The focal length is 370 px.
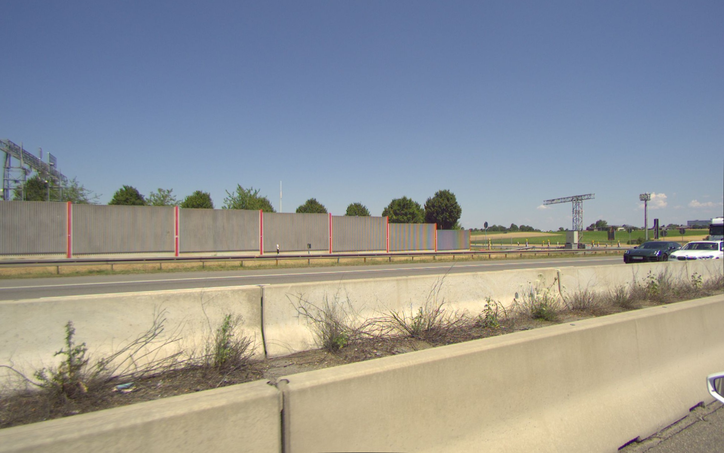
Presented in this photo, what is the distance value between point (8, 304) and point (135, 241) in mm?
18504

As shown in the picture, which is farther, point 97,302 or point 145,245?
point 145,245

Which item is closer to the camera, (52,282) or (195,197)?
(52,282)

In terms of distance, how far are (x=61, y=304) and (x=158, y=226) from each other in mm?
19303

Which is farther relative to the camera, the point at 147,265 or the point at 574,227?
the point at 574,227

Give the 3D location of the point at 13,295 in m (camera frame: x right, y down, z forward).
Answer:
(-9.06, 1.65, 9.58)

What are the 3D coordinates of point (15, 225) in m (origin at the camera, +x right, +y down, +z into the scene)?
(-20.60, -0.20, 21.90)

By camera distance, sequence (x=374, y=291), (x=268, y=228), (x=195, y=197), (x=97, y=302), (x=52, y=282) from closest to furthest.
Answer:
(x=374, y=291), (x=97, y=302), (x=52, y=282), (x=268, y=228), (x=195, y=197)

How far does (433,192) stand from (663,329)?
6959cm

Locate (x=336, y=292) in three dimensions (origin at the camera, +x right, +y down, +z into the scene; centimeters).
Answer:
(-38, 81, 499)

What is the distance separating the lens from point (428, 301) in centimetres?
573

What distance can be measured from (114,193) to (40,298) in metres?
68.8

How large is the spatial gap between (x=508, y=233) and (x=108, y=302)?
5378cm

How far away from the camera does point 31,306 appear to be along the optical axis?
7.72m

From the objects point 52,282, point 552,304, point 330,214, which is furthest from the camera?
point 330,214

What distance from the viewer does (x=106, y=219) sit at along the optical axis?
2417 cm

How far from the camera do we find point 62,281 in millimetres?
13010

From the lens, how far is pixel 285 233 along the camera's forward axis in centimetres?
3036

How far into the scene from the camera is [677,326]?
3.53m

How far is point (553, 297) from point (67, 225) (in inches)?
1084

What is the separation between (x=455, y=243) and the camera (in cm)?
4009

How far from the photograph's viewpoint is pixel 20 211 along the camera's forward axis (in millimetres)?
21969

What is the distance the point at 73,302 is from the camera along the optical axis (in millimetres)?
8297
